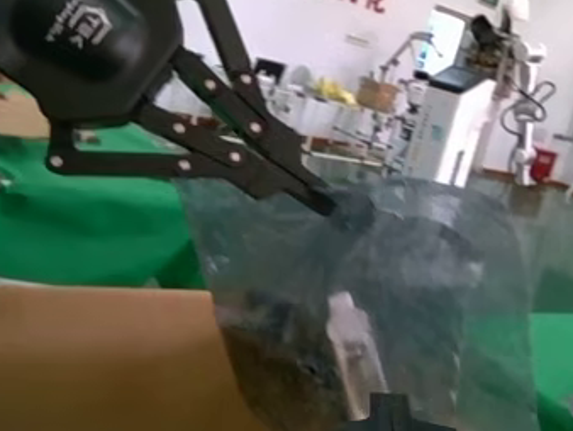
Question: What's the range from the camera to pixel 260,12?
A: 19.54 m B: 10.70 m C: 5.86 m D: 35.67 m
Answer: C

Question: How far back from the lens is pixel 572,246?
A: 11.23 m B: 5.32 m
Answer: B

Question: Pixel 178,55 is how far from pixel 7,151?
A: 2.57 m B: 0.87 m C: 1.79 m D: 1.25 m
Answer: D

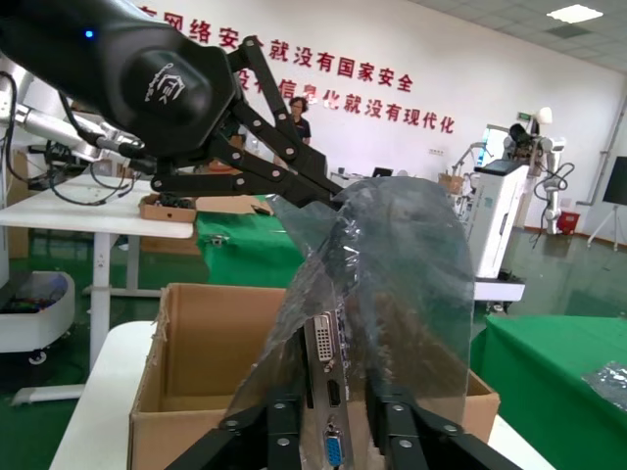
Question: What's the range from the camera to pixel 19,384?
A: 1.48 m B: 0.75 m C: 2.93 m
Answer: A

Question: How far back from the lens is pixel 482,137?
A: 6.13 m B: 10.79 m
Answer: A

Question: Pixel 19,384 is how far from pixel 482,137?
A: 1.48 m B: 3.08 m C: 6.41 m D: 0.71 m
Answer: C

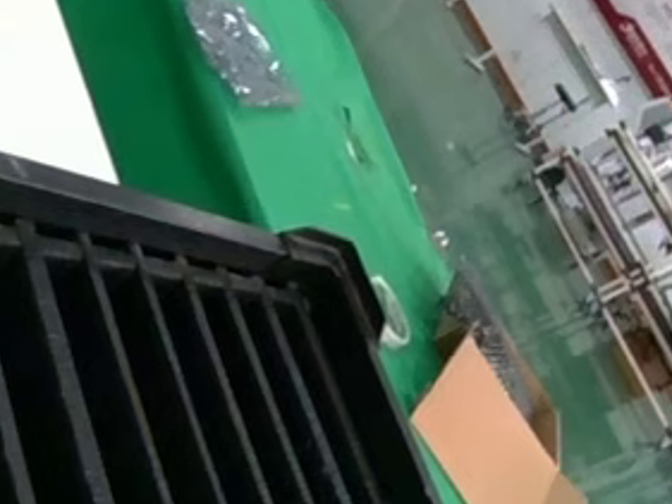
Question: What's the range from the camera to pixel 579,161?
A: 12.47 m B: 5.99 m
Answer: B

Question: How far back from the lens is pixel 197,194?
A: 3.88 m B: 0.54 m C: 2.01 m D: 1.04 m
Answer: D

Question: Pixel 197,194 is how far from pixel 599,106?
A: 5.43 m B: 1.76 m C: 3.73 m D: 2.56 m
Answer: A

